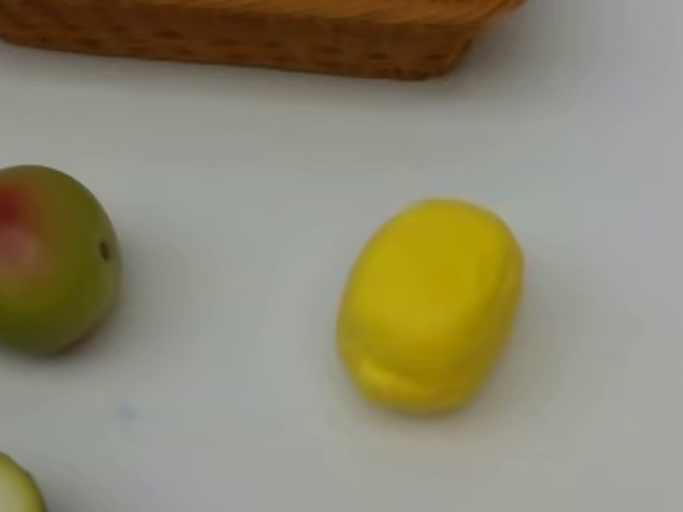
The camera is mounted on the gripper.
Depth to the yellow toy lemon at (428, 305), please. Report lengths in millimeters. ~408 mm
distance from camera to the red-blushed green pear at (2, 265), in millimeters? ~419 mm
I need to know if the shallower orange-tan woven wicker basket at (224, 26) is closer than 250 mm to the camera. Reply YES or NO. NO
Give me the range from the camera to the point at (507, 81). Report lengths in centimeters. ~56.2 cm
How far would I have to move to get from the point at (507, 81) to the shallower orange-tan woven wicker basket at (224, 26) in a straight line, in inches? ~5.4 in
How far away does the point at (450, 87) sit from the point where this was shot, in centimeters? ~55.9 cm
